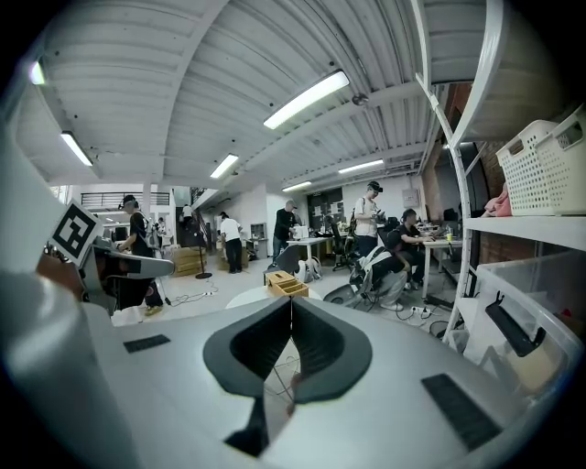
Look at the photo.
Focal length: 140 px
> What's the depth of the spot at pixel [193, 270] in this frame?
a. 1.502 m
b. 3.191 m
b
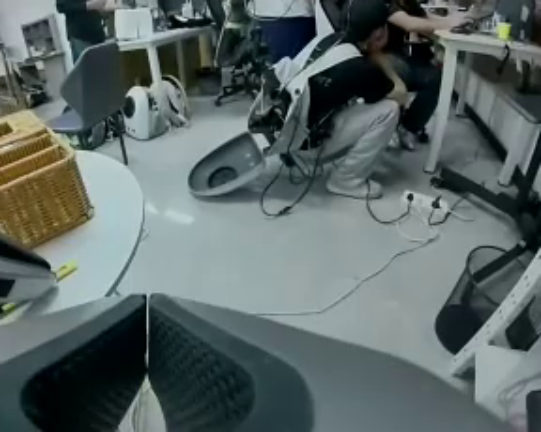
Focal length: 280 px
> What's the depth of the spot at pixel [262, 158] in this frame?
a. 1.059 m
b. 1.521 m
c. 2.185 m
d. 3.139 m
b
